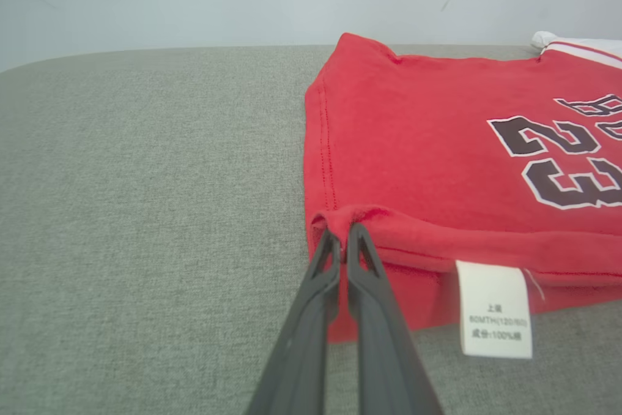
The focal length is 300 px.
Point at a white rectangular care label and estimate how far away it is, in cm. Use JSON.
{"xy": [495, 329], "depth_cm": 10.4}
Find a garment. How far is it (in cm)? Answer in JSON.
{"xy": [539, 164], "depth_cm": 20.8}
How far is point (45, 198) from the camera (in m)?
0.174
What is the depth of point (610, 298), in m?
0.154
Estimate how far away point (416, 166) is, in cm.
20.1
